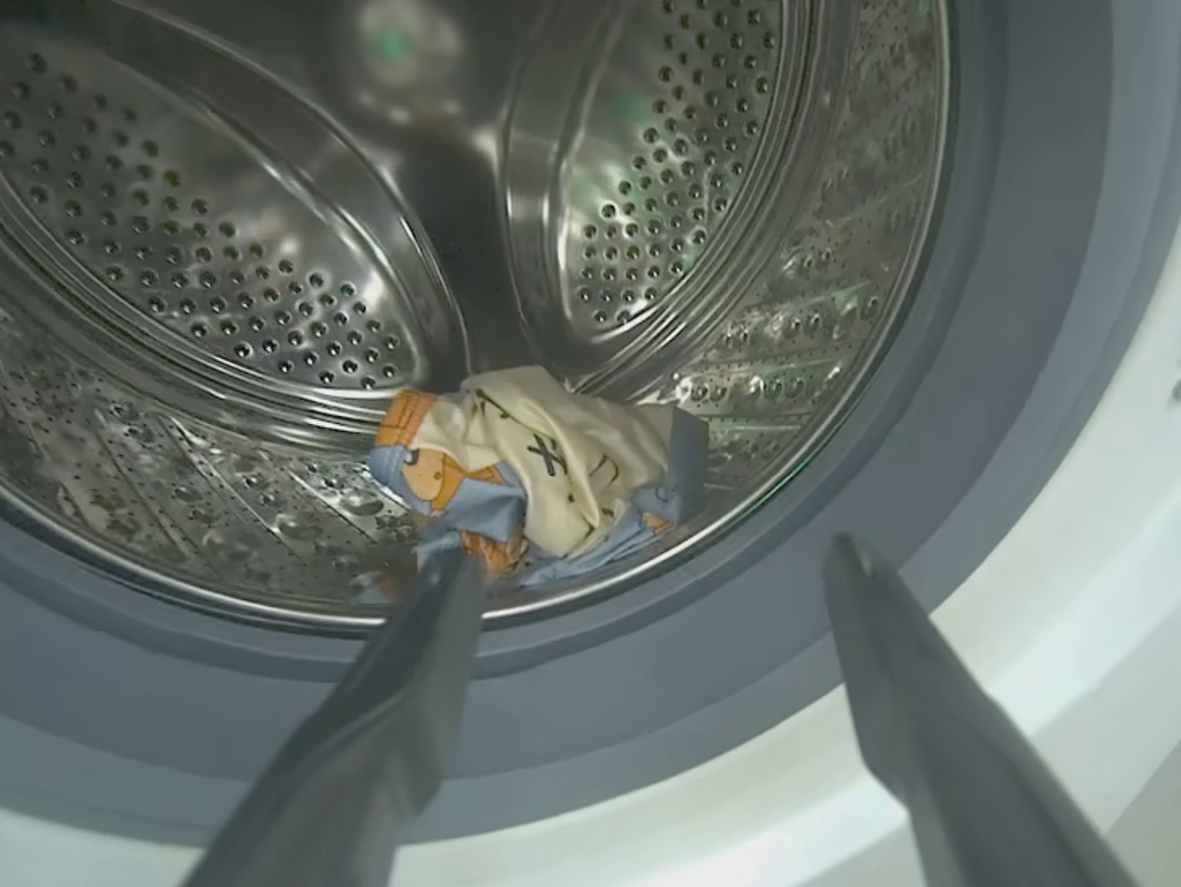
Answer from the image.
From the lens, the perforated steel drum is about 17 inches away.
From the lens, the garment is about 12 inches away.
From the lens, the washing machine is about 8 inches away.
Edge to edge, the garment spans 3 inches.
